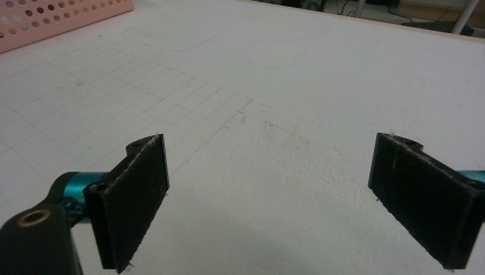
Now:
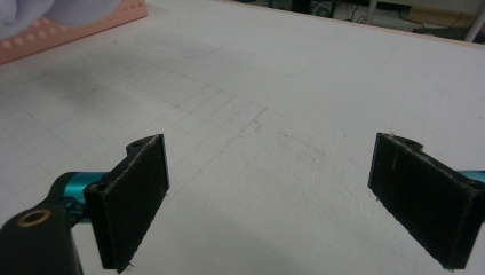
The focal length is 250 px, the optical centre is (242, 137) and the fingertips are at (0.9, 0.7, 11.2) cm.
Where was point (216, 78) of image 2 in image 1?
[203, 70]
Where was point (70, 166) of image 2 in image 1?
[54, 160]
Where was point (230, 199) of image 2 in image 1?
[215, 188]
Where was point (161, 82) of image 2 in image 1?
[147, 75]
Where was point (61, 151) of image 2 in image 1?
[44, 145]
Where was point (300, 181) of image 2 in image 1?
[284, 169]
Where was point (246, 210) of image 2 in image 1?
[231, 198]
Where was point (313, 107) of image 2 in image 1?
[299, 97]
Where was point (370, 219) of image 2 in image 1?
[352, 204]
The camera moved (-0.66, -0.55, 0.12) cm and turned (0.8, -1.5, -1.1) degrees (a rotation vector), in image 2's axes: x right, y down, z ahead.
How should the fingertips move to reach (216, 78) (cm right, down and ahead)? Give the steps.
Same point in image 1: (203, 70)
Lens distortion: small
Corrected for the turn = (203, 70) rotated by (-0.8, 1.5, 1.1) degrees = (211, 73)
Parallax in x = 211 - 216 = -5 px, too small to triangulate
Depth: about 29.1 cm
Right of the camera = (x - centre x) * depth / focal length = (216 - 242) * 29.1 / 250 = -3.0 cm
Down from the camera = (y - centre y) * depth / focal length = (78 - 137) * 29.1 / 250 = -6.9 cm
From the fingertips = (right, down, depth) - fingertips = (-3.0, -6.9, 29.1) - (0.9, 0.7, 11.2) = (-3.9, -7.6, 17.9) cm
Between the fingers? no
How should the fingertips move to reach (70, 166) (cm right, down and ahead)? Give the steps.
Same point in image 1: (54, 160)
Lens distortion: small
Corrected for the turn = (54, 160) rotated by (-0.8, 1.5, 1.1) degrees = (63, 160)
Parallax in x = 63 - 70 = -7 px, too small to triangulate
Depth: about 19.9 cm
Right of the camera = (x - centre x) * depth / focal length = (70 - 242) * 19.9 / 250 = -13.7 cm
Down from the camera = (y - centre y) * depth / focal length = (166 - 137) * 19.9 / 250 = 2.3 cm
From the fingertips = (right, down, depth) - fingertips = (-13.7, 2.3, 19.9) - (0.9, 0.7, 11.2) = (-14.6, 1.6, 8.7) cm
Between the fingers? no
